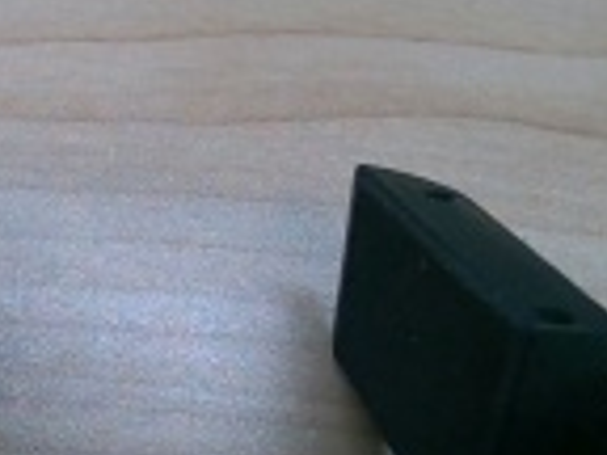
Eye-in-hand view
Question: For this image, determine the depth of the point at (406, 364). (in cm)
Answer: 8.7 cm

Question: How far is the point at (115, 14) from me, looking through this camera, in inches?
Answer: 5.1 in

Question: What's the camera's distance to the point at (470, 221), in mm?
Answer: 89 mm

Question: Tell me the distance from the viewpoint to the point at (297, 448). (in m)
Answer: 0.108 m

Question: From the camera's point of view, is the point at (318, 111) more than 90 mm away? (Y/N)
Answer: Y

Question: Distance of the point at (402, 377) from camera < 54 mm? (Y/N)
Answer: N

